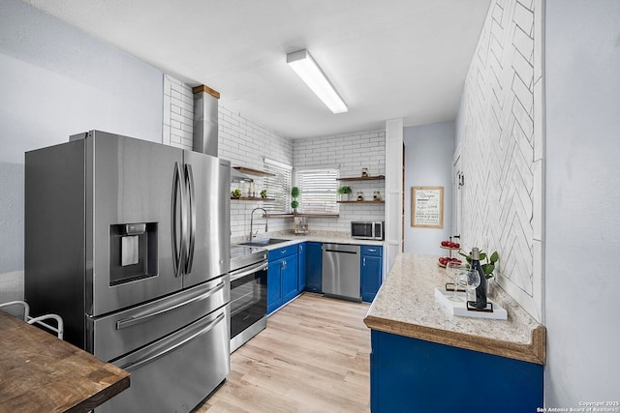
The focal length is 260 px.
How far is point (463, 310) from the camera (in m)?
1.179
